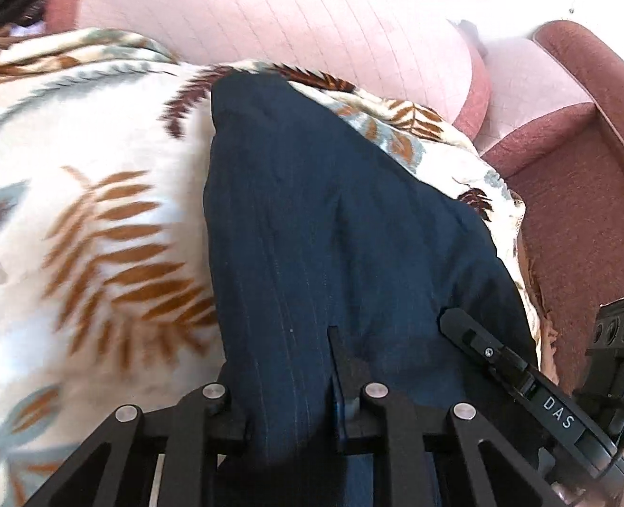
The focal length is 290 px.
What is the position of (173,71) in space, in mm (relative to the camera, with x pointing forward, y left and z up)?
(284, 170, 230)

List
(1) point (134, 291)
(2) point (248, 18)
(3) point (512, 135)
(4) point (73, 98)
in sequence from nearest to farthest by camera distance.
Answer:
1. (1) point (134, 291)
2. (4) point (73, 98)
3. (2) point (248, 18)
4. (3) point (512, 135)

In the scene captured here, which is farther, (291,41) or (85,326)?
(291,41)

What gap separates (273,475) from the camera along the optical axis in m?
0.070

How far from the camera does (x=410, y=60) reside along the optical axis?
0.359 meters

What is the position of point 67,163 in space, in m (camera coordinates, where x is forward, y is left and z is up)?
(0.175, 0.207, 0.079)

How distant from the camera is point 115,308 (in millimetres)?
155

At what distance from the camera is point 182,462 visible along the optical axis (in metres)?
0.047

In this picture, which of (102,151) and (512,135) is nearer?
(102,151)

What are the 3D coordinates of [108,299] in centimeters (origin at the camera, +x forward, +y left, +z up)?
(15.5, 13.2, -3.0)

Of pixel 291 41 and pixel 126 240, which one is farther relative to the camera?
pixel 291 41

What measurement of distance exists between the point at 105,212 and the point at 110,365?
4.41 inches

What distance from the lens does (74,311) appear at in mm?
140

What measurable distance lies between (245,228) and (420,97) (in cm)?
41.5

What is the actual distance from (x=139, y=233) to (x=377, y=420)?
0.191 meters

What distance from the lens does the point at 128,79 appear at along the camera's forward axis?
0.247 meters

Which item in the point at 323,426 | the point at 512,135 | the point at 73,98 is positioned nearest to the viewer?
the point at 323,426

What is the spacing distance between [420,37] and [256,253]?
45.2cm

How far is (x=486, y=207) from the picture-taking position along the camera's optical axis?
1.283 ft

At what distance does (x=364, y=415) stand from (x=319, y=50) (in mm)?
418

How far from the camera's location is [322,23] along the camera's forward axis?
307 millimetres

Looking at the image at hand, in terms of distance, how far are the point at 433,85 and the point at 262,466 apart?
0.511 metres

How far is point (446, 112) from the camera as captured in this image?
423mm
